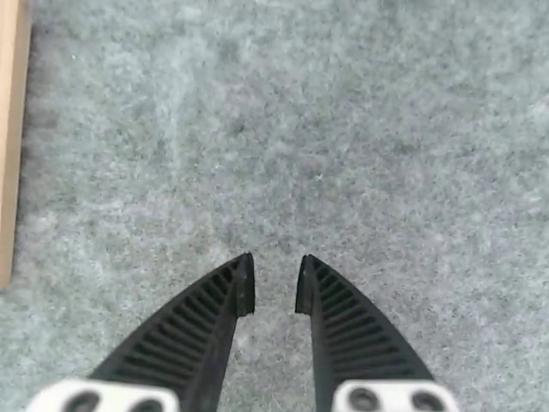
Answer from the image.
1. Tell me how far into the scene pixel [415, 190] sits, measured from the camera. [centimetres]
15.2
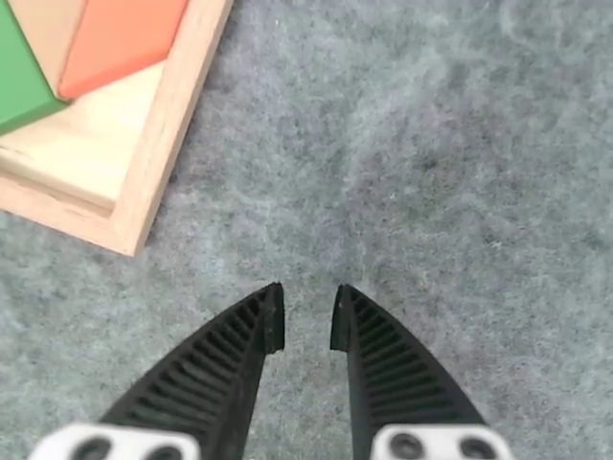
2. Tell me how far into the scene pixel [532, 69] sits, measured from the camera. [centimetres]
13.9
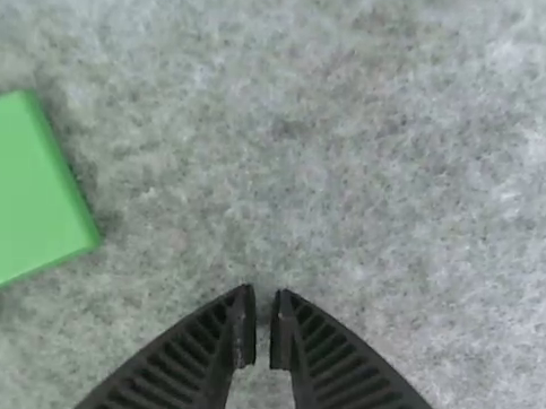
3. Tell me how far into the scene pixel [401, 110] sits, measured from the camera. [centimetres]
12.2
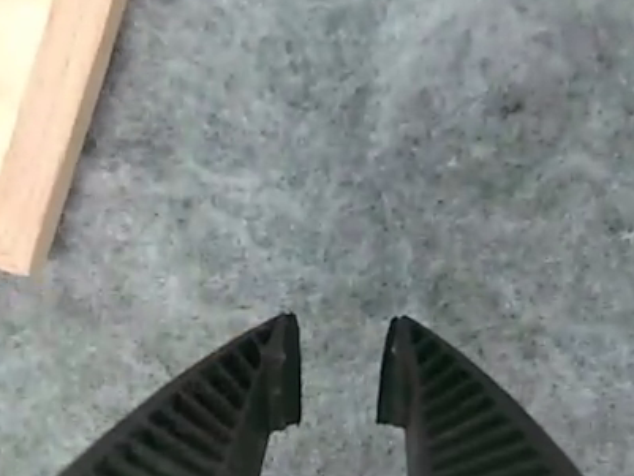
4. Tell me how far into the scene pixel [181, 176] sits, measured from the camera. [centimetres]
14.2
